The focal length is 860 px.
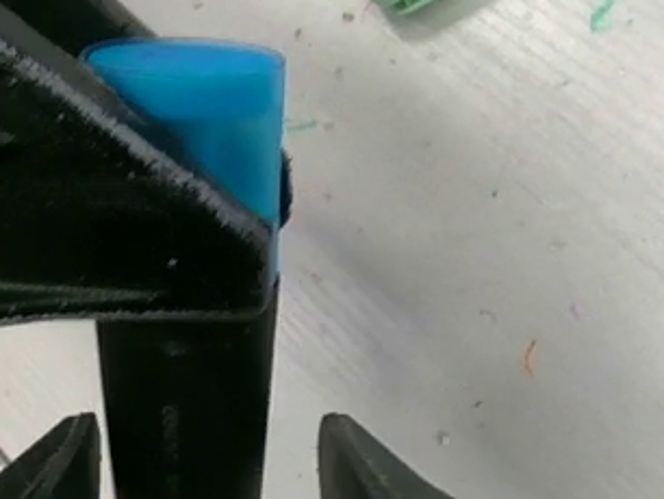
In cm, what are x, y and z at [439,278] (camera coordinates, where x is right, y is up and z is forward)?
(2.9, -0.8, 24.1)

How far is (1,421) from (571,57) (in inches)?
8.50

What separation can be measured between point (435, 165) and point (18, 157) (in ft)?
0.525

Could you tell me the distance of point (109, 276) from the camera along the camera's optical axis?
10.5 centimetres

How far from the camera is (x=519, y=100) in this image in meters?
0.237

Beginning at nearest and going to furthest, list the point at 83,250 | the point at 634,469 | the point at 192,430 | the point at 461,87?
the point at 83,250, the point at 192,430, the point at 634,469, the point at 461,87

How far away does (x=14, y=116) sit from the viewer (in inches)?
3.71

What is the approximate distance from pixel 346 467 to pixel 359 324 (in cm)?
12.5

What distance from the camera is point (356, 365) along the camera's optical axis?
24.7 centimetres

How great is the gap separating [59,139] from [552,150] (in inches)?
6.43

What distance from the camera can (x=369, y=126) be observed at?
9.83 inches

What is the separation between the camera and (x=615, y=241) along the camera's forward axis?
22.7 centimetres

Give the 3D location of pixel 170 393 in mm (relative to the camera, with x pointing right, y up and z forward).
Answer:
(-24, -21, 123)

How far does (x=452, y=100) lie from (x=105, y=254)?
157mm

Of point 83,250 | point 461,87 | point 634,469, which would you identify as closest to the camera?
point 83,250

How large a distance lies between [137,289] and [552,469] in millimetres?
156

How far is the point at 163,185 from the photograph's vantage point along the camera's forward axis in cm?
10.0

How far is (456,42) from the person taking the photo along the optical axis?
24.3 centimetres

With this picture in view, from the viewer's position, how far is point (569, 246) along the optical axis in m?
0.230

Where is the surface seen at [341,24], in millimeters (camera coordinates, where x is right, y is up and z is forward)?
(2, 65, 254)

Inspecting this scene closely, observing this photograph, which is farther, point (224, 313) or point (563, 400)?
point (563, 400)

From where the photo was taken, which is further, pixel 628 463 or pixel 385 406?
pixel 385 406

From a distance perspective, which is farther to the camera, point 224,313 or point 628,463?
point 628,463
